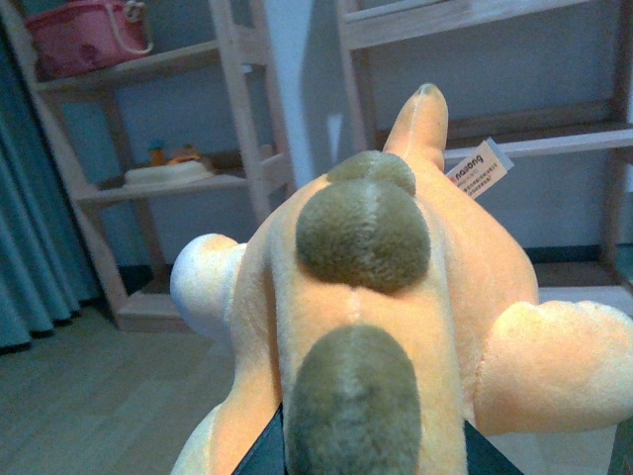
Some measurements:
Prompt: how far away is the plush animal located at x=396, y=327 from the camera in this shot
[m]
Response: Around 0.070 m.

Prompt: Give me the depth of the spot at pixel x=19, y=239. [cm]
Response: I'd say 135.4 cm.

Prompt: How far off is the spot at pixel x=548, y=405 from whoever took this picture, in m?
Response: 0.116 m or so.

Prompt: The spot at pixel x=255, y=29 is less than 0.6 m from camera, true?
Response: No

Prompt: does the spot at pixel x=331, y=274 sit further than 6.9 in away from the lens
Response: No

